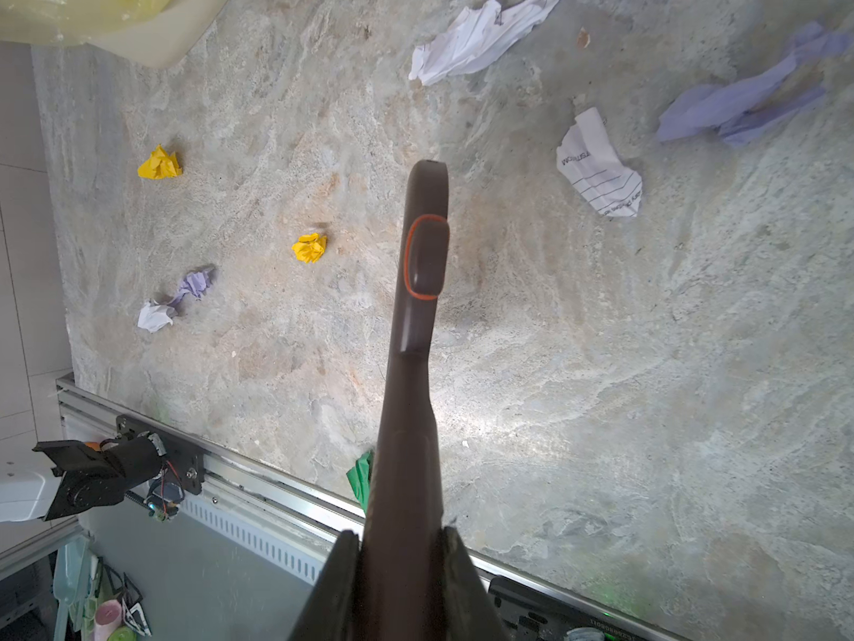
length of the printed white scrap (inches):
2.9
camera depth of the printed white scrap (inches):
9.8
